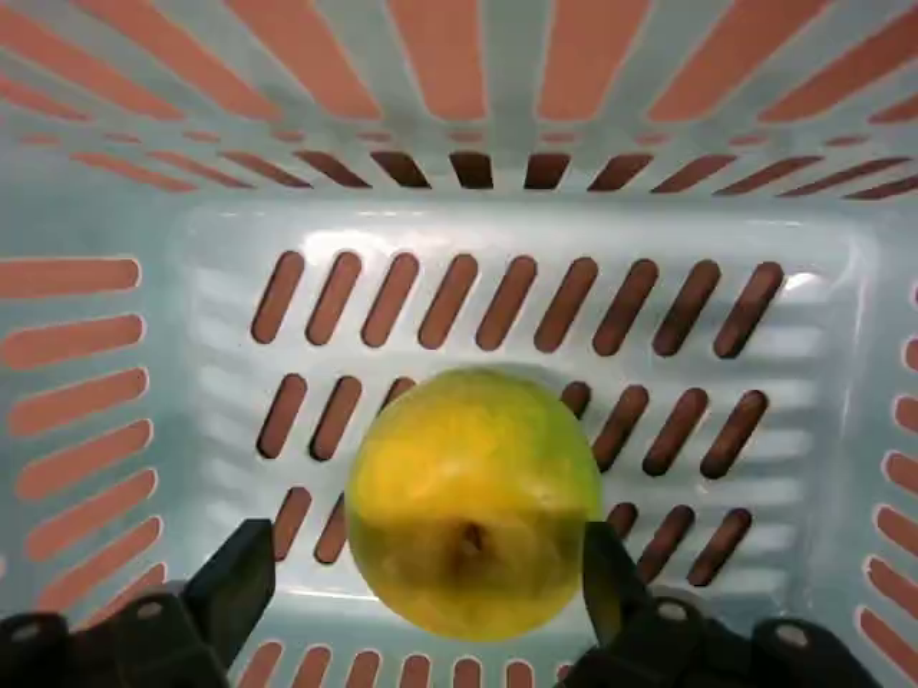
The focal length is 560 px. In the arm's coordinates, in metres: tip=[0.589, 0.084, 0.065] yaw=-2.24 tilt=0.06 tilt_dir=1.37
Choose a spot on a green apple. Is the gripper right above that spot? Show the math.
Green apple: pixel (474, 503)
Going straight down, the gripper lands at: (432, 532)
Error right in the image ~ 0.013 m
Error up in the image ~ 0.011 m
Image right, in the arm's axes = (cos(yaw), sin(yaw)) = (cos(-2.24), sin(-2.24)) = (-0.620, -0.784)
Image up, in the arm's axes = (-sin(yaw), cos(yaw)) = (0.784, -0.620)
Move = error right * image right + error up * image up = 0.013 * (-0.620, -0.784) + 0.011 * (0.784, -0.620) = (0.001, -0.017) m
Target = tip + move = (0.589, 0.084) + (0.001, -0.017) = (0.590, 0.067) m
Length of the move = sqrt(0.001**2 + (-0.017)**2) = 0.017 m
Lined up (within 0.02 m)? 0.017 < 0.02, so yes
